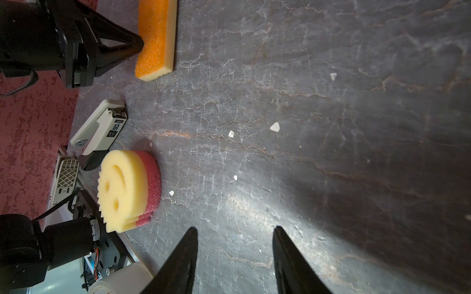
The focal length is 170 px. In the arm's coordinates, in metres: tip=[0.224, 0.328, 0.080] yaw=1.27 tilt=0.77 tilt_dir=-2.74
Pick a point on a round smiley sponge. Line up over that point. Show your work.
Round smiley sponge: pixel (130, 181)
Spot straight below the gripper: (272, 209)
Error right in the picture ≈ -0.169 m
Error up in the picture ≈ 0.017 m
Picture right, in the arm's axes = (cos(yaw), sin(yaw)) = (cos(1.27), sin(1.27)) = (0.296, 0.955)
Picture up, in the arm's axes = (-sin(yaw), cos(yaw)) = (-0.955, 0.296)
Move = error right × picture right + error up × picture up = -0.169 × (0.296, 0.955) + 0.017 × (-0.955, 0.296) = (-0.066, -0.156) m
Target = tip + move = (0.224, 0.328) + (-0.066, -0.156) = (0.158, 0.172) m
Length of the move = √((-0.066)² + (-0.156)²) = 0.169 m
Lined up to begin with (within 0.02 m)? 0.169 ≥ 0.02, so no
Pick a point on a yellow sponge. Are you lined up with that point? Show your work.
Yellow sponge: pixel (157, 11)
Spot straight below the gripper: (272, 209)
Error right in the picture ≈ -0.149 m
Error up in the picture ≈ 0.234 m
Picture right, in the arm's axes = (cos(yaw), sin(yaw)) = (cos(1.27), sin(1.27)) = (0.296, 0.955)
Picture up, in the arm's axes = (-sin(yaw), cos(yaw)) = (-0.955, 0.296)
Move = error right × picture right + error up × picture up = -0.149 × (0.296, 0.955) + 0.234 × (-0.955, 0.296) = (-0.268, -0.073) m
Target = tip + move = (0.224, 0.328) + (-0.268, -0.073) = (-0.044, 0.255) m
Length of the move = √((-0.268)² + (-0.073)²) = 0.278 m
Lined up (within 0.02 m)? 0.278 ≥ 0.02, so no
